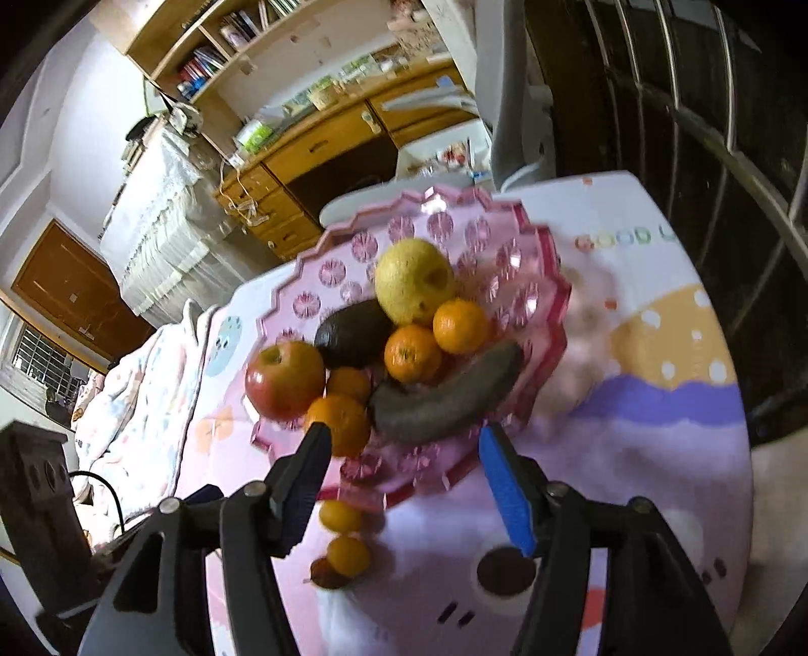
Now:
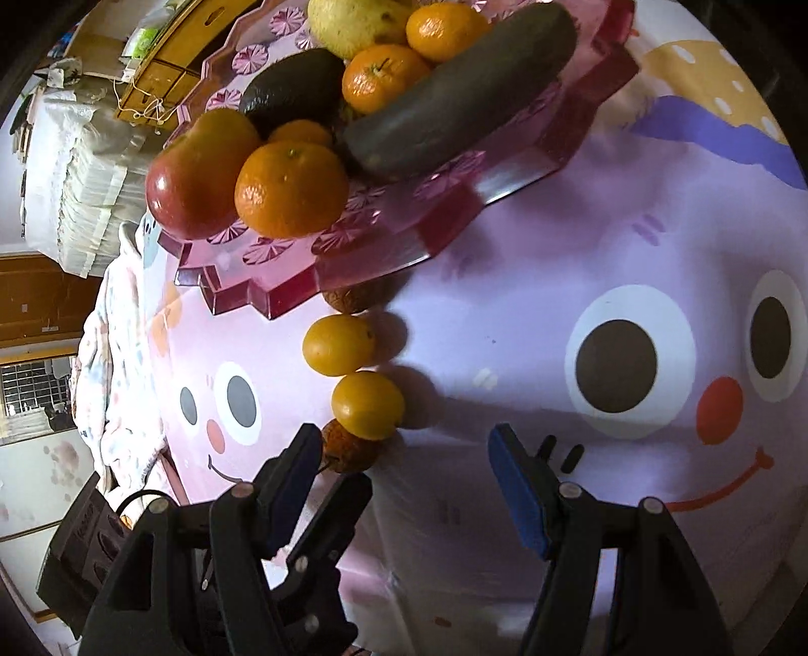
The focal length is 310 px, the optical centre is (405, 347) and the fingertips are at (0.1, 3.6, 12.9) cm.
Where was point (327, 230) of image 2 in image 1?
[352, 458]
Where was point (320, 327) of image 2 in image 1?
[333, 504]
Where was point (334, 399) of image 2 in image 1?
[329, 546]
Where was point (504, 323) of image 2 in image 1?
[442, 532]
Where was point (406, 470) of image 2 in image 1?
[360, 600]
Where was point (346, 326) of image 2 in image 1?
[348, 508]
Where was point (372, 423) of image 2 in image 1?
[347, 566]
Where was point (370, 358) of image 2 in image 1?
[358, 531]
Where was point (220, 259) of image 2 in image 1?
[283, 443]
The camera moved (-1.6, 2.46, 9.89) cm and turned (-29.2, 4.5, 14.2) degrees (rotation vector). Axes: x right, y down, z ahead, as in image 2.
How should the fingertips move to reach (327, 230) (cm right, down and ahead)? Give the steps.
Same point in image 1: (352, 458)
Lens distortion: too large to triangulate
Depth by eye ≈ 11.2 cm
Right of the camera ≈ -3.0 cm
Down from the camera ≈ -4.6 cm
From the fingertips = (right, down, depth) - fingertips = (-3.0, -4.6, 11.2) - (0.1, 3.6, 12.9) = (-3.1, -8.2, -1.7) cm
Between the fingers? no
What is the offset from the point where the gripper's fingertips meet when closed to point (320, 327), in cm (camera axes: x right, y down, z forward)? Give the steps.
Same point in image 1: (333, 504)
Lens distortion: too large to triangulate
Depth by eye ≈ 14.1 cm
Right of the camera = (x - centre x) * depth / focal length = (320 - 405) * 14.1 / 310 = -3.9 cm
Down from the camera = (y - centre y) * depth / focal length = (327 - 347) * 14.1 / 310 = -0.9 cm
From the fingertips = (right, down, depth) - fingertips = (-3.9, -0.9, 14.1) - (0.1, 3.6, 12.9) = (-4.0, -4.5, 1.2) cm
Between the fingers? no
